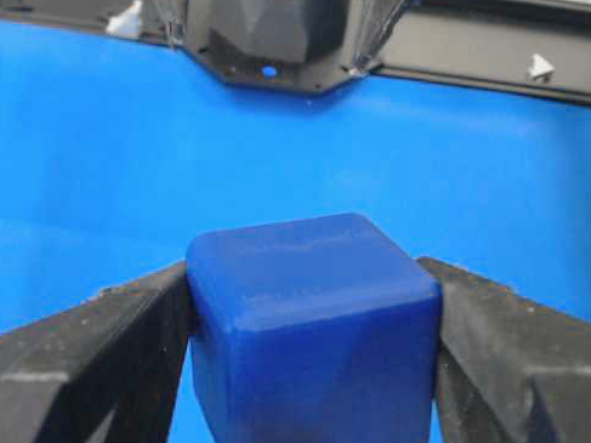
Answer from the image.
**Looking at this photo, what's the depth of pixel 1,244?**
54.1 centimeters

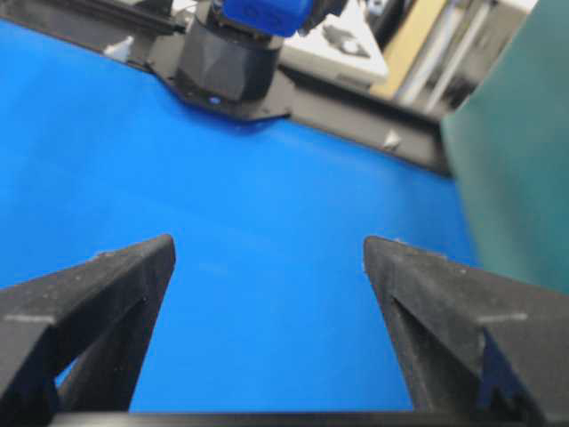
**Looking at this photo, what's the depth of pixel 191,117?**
70.1 centimeters

